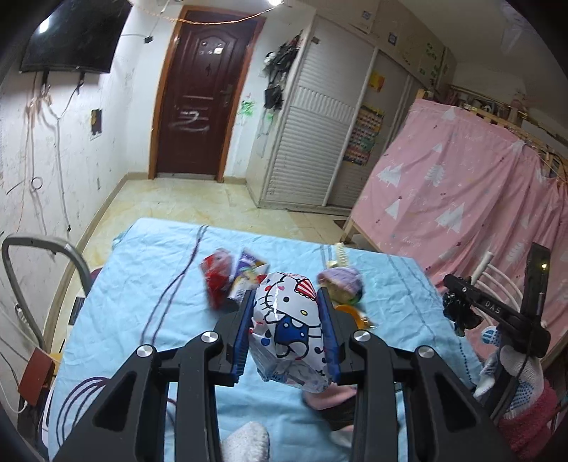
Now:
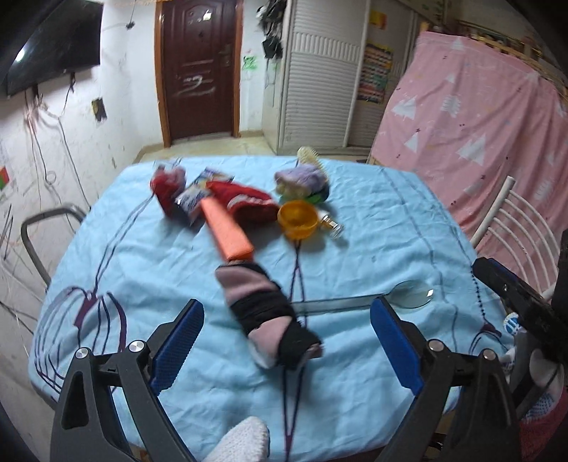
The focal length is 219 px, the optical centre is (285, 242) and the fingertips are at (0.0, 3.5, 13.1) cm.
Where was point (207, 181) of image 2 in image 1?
[256, 274]
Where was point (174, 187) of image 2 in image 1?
[226, 279]
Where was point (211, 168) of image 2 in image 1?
[247, 250]
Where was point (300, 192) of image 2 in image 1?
[346, 296]
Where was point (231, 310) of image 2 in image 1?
[317, 412]
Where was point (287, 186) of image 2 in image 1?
[331, 287]
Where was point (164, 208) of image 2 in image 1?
[215, 301]
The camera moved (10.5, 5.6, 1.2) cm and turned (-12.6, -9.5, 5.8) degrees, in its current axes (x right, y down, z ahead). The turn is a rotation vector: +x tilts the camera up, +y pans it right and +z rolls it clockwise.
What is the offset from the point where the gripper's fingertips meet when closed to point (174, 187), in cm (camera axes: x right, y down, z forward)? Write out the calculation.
Match in image 1: (226, 279)
Lens distortion: too large to triangulate
Depth ≈ 22.1 cm
Right of the camera ≈ -12.6 cm
Down from the camera ≈ -6.2 cm
Offset = (right, down, depth) - fingertips = (-12.6, -6.2, 22.1) - (0.0, 3.5, 13.1) = (-12.6, -9.7, 9.0) cm
Between the fingers? no
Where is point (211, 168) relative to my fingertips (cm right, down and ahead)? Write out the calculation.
Match in image 1: (247, 250)
Lens distortion: too large to triangulate
Depth ≈ 29.3 cm
Right of the camera ≈ -10.8 cm
Down from the camera ≈ -10.7 cm
Offset = (right, down, depth) - fingertips = (-10.8, -10.7, 29.3) - (0.0, 3.5, 13.1) = (-10.8, -14.2, 16.2) cm
Between the fingers? no
